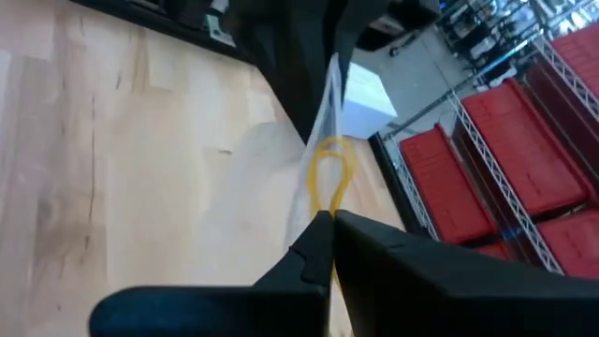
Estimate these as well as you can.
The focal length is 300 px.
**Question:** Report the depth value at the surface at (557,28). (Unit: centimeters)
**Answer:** 107.8

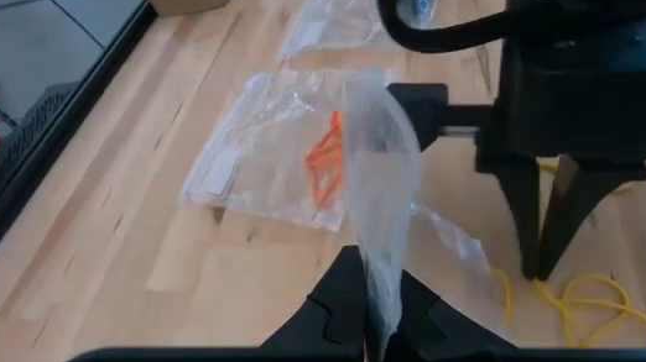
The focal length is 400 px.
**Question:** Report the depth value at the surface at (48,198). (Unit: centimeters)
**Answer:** 38.7

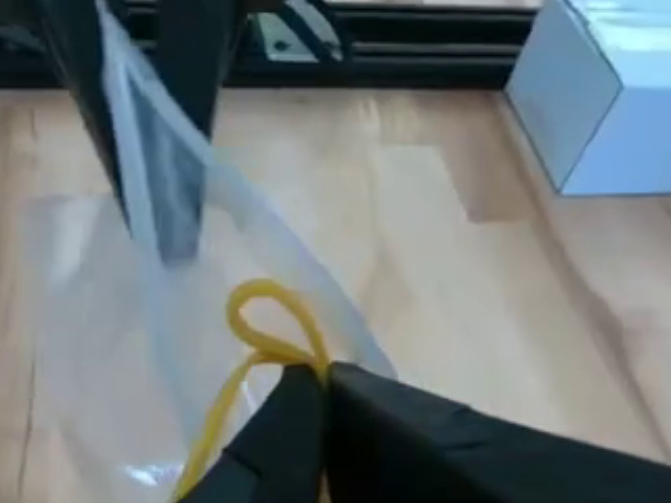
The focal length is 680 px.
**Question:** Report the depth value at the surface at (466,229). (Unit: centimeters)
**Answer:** 38.8

